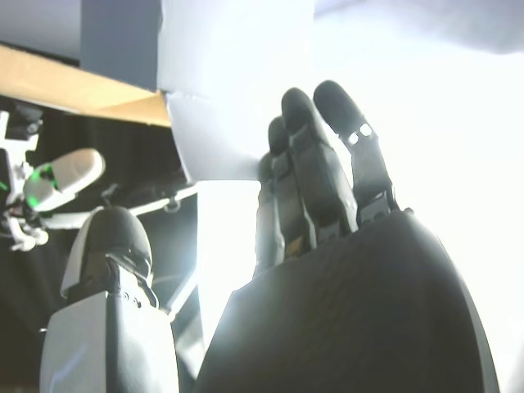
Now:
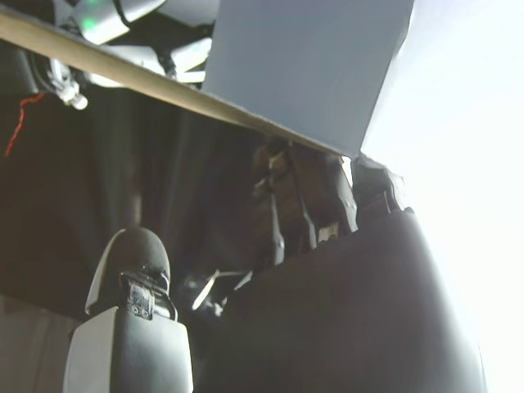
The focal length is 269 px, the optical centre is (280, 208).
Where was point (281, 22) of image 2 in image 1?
[113, 21]
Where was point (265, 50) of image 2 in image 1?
[109, 43]
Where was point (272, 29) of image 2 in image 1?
[110, 28]
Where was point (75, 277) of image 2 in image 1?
[10, 342]
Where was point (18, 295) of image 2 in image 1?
out of view
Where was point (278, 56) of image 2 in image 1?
[116, 43]
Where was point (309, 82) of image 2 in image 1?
[132, 50]
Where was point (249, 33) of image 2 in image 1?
[100, 37]
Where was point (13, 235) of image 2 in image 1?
out of view
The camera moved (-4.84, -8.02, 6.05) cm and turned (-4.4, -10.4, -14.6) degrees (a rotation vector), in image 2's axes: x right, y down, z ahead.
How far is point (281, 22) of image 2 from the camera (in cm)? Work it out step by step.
In image 1: (113, 21)
Lens distortion: small
Corrected for the turn = (113, 21) rotated by (4.4, 10.4, 14.6) degrees = (218, -26)
Disparity in x = 218 - 281 = -63 px
Pixels from centre = 218 - 280 = -62 px
Depth = (focal length × move right - pixels from centre × move ahead) / disparity = (269 × (-4.84) - (-62) × 6.05) / (-63) = (-1301.96 - (-375.1)) / (-63) = -926.86 / (-63) = 14.7 cm
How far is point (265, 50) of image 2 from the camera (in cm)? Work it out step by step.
In image 1: (109, 43)
Lens distortion: small
Corrected for the turn = (109, 43) rotated by (4.4, 10.4, 14.6) degrees = (210, -4)
Disparity in x = 210 - 265 = -55 px
Pixels from centre = 210 - 280 = -70 px
Depth = (focal length × move right - pixels from centre × move ahead) / disparity = (269 × (-4.84) - (-70) × 6.05) / (-55) = (-1301.96 - (-423.5)) / (-55) = -878.46 / (-55) = 16.0 cm
